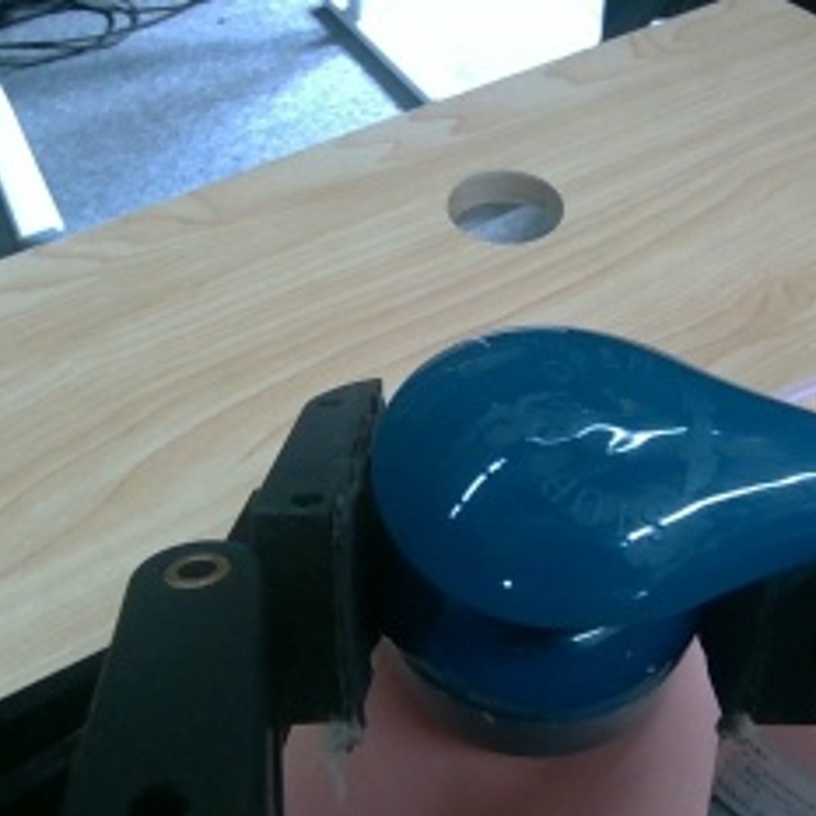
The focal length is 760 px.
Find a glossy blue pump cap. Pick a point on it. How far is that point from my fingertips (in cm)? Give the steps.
Where the fingertips would meet: pixel (519, 471), depth: about 11.4 cm
Glossy blue pump cap: pixel (600, 485), depth: about 7.2 cm
Forward = object depth - fingertip depth = 7.2 - 11.4 = -4.2 cm
Right of the fingertips: about 0.4 cm
Down from the fingertips: about -0.1 cm
Total distance = sqrt(forward^2 + right^2 + down^2) = sqrt((-4.2)^2 + 0.4^2 + (-0.1)^2) = 4.2 cm
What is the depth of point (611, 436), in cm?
7.4
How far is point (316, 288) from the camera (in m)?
0.297
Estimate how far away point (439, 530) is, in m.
0.073
